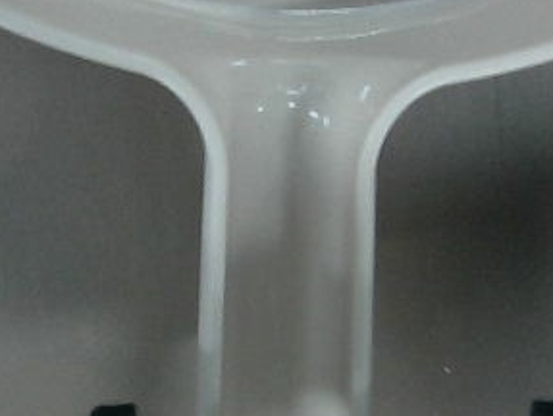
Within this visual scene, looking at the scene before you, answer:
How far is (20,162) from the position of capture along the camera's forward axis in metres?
0.224

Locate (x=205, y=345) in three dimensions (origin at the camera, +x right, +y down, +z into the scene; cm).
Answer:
(-1.3, 2.6, 16.8)

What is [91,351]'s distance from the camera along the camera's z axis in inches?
9.19

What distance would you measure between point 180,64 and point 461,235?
0.327 feet

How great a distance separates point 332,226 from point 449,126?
7.1 centimetres

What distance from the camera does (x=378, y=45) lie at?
182 mm

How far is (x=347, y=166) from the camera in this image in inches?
6.58

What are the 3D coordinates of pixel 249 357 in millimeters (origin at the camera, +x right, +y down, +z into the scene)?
(-5, 28, 167)

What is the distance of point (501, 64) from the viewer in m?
0.164

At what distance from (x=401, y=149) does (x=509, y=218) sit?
0.110ft

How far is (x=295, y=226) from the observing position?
167mm

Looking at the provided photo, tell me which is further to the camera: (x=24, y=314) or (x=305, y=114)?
(x=24, y=314)

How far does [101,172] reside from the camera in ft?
0.738

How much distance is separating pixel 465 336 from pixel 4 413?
123 millimetres

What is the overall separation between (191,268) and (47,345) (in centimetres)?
4.3

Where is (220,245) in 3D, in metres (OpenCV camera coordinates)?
(-0.010, 0.007, 0.167)

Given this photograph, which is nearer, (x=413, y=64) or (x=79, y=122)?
(x=413, y=64)

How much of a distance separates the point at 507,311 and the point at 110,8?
126mm

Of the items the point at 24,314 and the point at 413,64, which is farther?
the point at 24,314

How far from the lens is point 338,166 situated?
167mm

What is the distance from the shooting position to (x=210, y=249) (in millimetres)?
167
